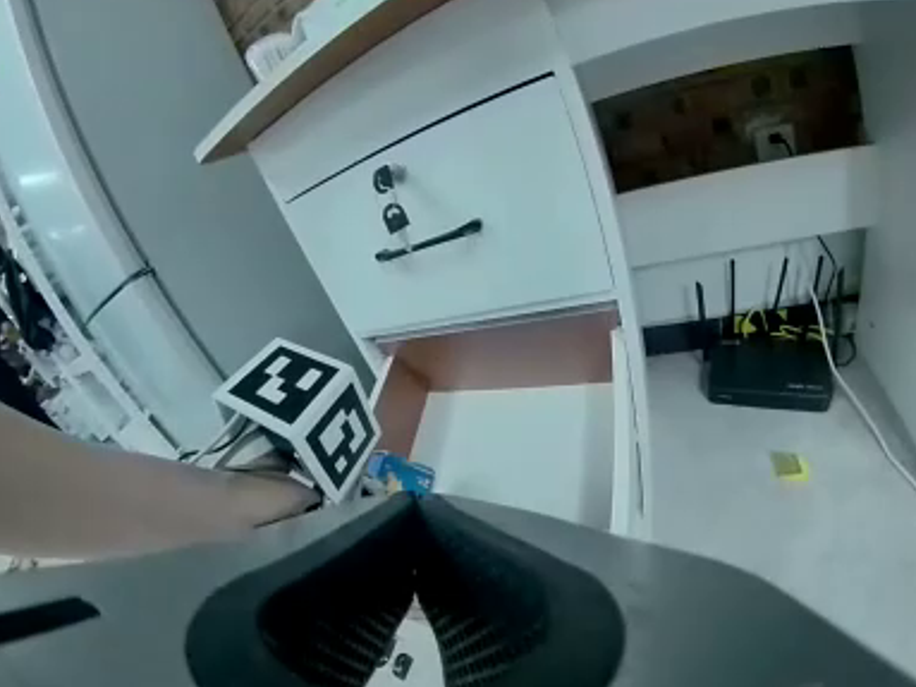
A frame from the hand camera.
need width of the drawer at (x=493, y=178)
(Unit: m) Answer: About 0.180m.
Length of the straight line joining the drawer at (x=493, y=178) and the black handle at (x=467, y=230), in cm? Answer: About 5.0cm.
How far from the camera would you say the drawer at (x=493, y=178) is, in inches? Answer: About 11.2in.
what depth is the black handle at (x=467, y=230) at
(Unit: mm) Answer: About 305mm.
